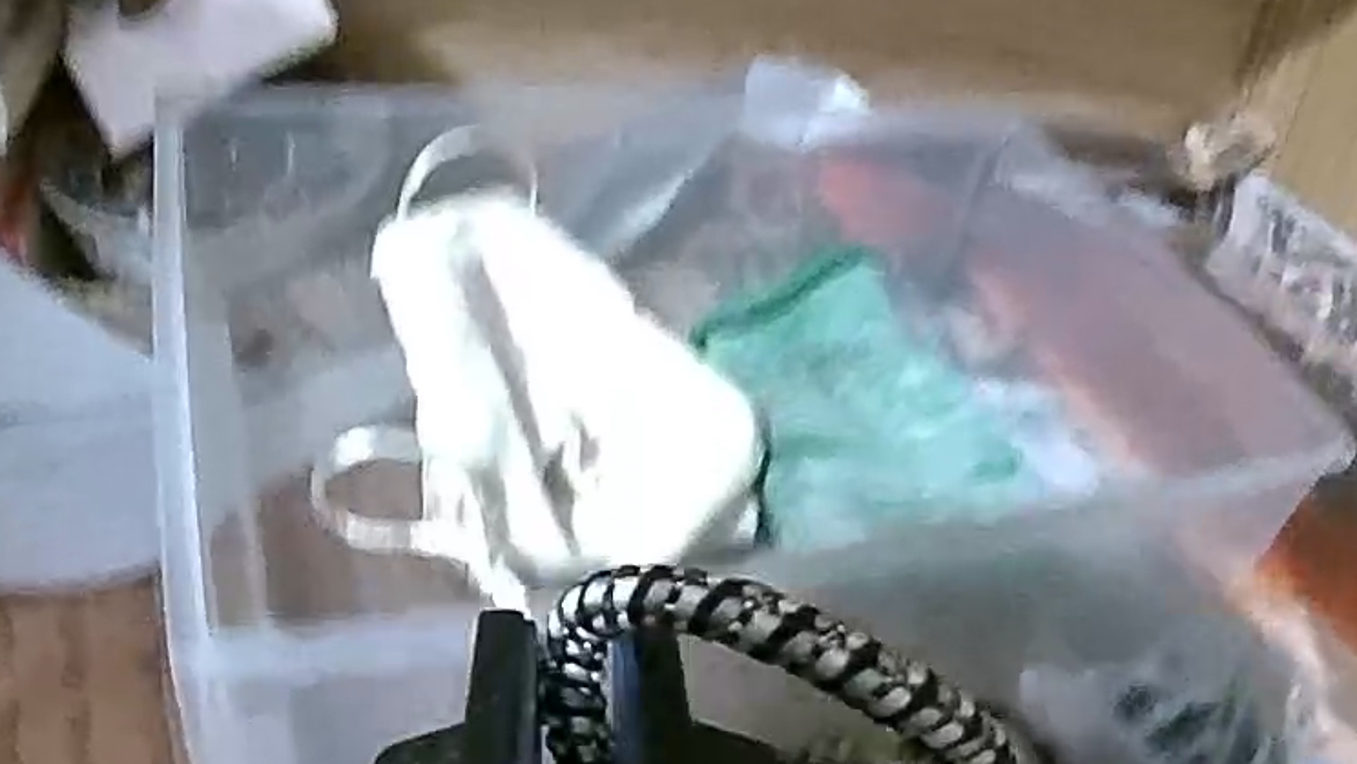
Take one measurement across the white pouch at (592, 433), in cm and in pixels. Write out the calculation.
Physical size ≈ 8.3 cm
Opposite edges: (399, 350), (753, 502)
Size in the image = √((753 − 399)² + (502 − 350)²) = 385 px
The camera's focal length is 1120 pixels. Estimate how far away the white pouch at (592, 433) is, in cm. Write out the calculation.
Distance from the camera = focal length × physical size ÷ size in the image = 1120 × 8.3 ÷ 385 = 24.1 cm
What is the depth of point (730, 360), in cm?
30.4
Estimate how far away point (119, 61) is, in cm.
28.0
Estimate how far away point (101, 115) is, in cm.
28.4
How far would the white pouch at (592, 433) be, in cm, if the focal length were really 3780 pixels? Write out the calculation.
Distance from the camera = focal length × physical size ÷ size in the image = 3780 × 8.3 ÷ 385 = 81.5 cm
